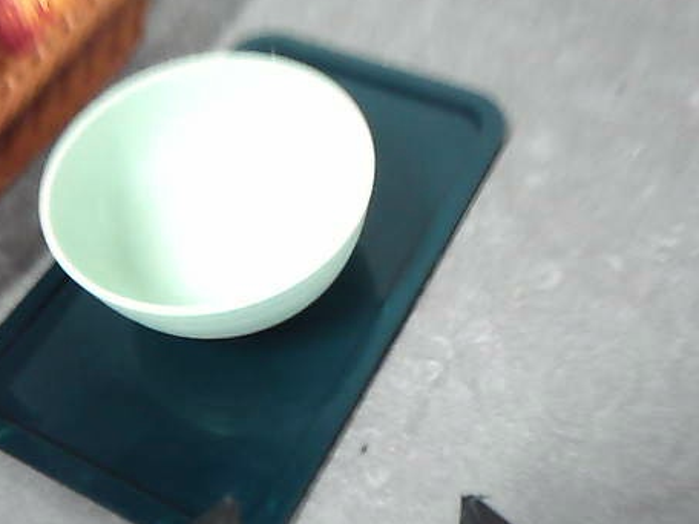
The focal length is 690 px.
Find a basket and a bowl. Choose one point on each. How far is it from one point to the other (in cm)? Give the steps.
Basket: pixel (17, 100), depth ≈ 32.0 cm
Bowl: pixel (204, 192), depth ≈ 33.1 cm
Gap across the image ≈ 9.2 cm
Depth gap = 33.1 − 32.0 = 1.1 cm
Straight-line distance = √(gap across the image² + depth gap²) = √(9.2² + 1.1²) = 9.3 cm
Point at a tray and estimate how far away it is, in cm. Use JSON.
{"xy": [160, 425], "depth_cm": 29.5}
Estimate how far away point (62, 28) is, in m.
0.333
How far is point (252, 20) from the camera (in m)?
0.419
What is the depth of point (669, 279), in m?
0.315
